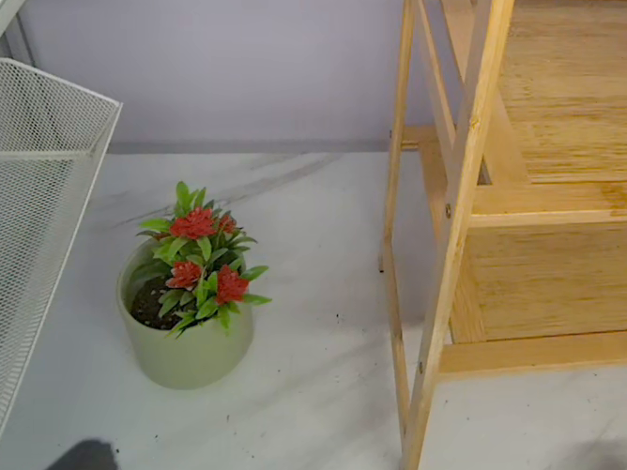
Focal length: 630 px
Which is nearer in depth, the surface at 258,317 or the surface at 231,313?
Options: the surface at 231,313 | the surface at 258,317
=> the surface at 231,313
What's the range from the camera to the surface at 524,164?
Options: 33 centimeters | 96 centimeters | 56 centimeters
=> 33 centimeters
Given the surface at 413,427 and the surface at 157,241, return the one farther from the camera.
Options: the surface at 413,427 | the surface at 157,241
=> the surface at 157,241
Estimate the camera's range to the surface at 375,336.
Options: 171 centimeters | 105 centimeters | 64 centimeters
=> 64 centimeters
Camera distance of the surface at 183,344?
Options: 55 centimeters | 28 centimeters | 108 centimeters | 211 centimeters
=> 55 centimeters
